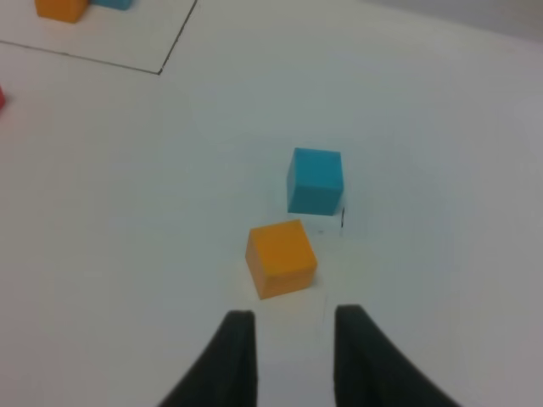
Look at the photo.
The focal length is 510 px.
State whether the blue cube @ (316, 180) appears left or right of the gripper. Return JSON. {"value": "right"}
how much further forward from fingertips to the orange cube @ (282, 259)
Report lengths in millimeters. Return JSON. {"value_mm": 226}
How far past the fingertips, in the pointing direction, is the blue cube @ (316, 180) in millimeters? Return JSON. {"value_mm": 293}
